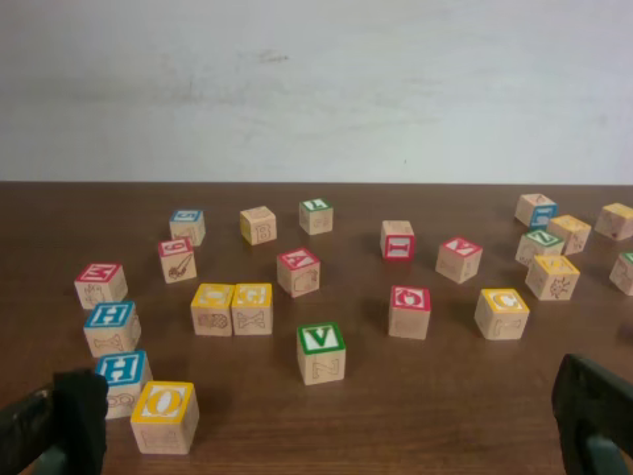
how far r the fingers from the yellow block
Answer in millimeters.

286 millimetres.

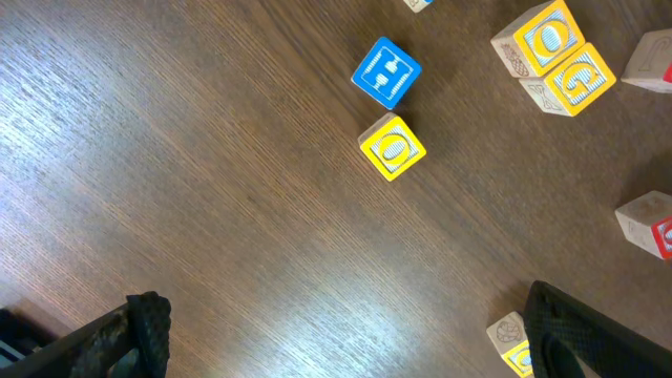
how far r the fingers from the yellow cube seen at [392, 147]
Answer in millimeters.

133 millimetres.

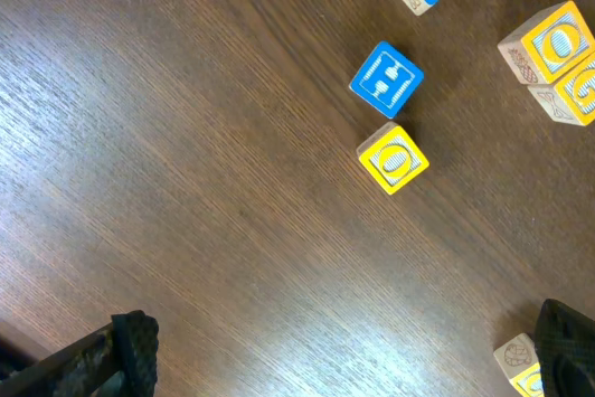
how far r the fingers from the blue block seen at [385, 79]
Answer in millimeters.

144 millimetres.

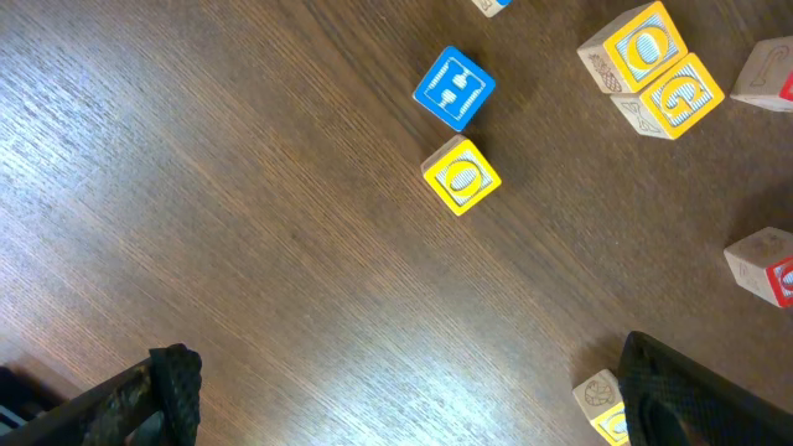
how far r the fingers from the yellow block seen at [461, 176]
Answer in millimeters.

133 millimetres.

